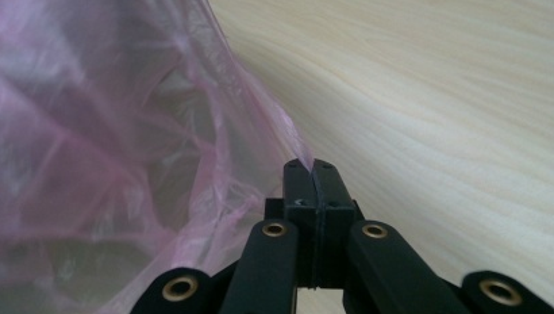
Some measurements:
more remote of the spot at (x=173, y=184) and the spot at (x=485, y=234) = the spot at (x=173, y=184)
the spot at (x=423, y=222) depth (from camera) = 20 cm
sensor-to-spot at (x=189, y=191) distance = 28 cm
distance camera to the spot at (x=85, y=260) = 28 cm
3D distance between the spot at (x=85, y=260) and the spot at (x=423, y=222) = 31 cm
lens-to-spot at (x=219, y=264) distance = 23 cm
